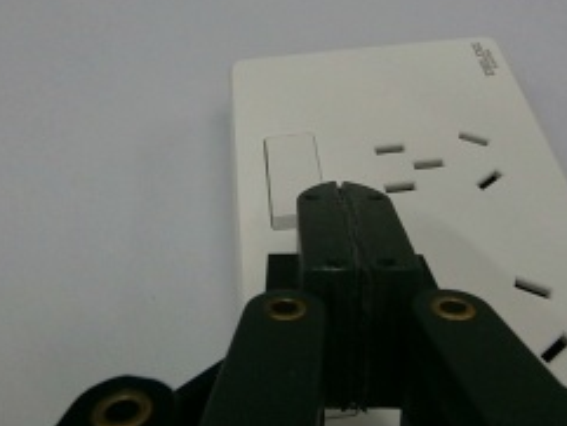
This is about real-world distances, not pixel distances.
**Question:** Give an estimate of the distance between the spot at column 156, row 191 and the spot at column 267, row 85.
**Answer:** 0.05 m

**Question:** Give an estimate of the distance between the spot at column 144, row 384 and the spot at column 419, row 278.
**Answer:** 0.04 m

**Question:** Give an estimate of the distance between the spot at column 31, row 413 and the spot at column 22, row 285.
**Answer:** 0.04 m

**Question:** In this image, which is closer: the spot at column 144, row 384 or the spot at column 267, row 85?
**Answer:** the spot at column 144, row 384

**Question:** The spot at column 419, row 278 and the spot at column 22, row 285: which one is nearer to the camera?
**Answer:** the spot at column 419, row 278

